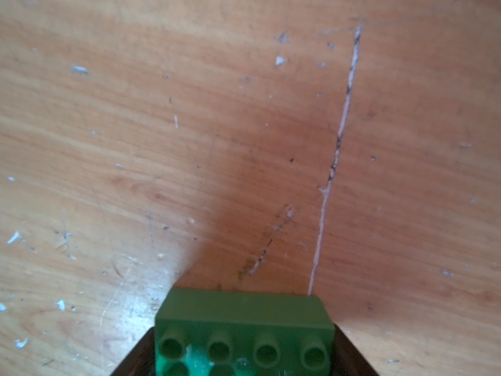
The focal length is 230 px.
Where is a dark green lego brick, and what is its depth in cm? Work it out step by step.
Location: (244, 346)
Opposite edges: (155, 343), (330, 354)
Span in the image = √((330 - 155)² + (354 - 343)²) = 175 px
Actual span ≈ 5.7 cm
Distance from the camera = focal length × actual span / span in the image = 230 × 5.7 / 175 = 7.5 cm
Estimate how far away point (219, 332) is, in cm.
7.8
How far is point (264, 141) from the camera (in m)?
0.090
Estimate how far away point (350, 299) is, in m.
0.101
